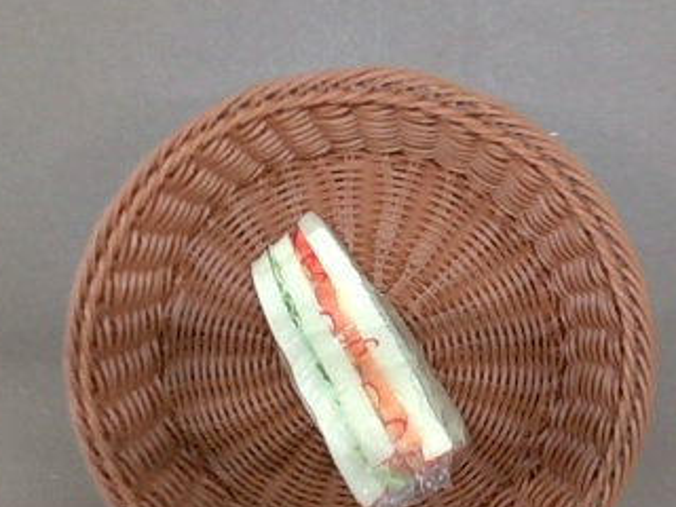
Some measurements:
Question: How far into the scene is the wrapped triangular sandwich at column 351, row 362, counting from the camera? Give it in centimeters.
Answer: 36.7

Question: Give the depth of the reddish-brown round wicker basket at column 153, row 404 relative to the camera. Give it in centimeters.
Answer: 45.0

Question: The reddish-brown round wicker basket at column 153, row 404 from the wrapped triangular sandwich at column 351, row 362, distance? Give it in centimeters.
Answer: 14.0

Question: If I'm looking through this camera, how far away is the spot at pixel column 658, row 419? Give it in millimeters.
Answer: 455

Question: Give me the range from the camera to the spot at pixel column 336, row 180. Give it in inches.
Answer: 17.4

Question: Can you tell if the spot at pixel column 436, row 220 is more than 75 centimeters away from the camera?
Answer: nope

